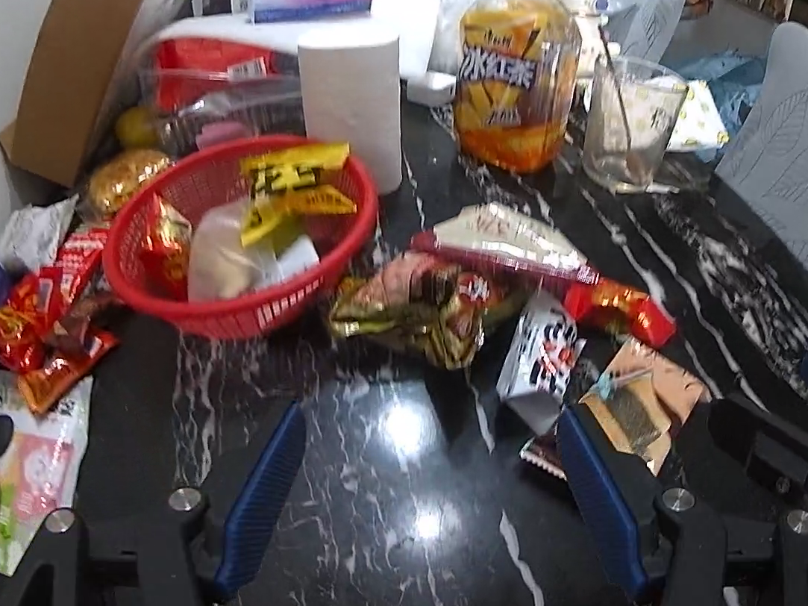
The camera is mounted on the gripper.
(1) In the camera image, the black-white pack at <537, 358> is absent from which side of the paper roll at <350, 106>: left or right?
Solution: left
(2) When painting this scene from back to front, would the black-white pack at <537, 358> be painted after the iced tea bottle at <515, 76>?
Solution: yes
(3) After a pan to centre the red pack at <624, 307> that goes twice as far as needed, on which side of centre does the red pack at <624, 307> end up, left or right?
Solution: left
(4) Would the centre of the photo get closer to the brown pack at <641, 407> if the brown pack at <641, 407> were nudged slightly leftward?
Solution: yes
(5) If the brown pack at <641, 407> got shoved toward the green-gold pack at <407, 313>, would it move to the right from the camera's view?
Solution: no
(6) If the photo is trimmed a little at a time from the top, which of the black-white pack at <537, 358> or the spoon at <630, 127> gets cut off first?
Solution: the spoon
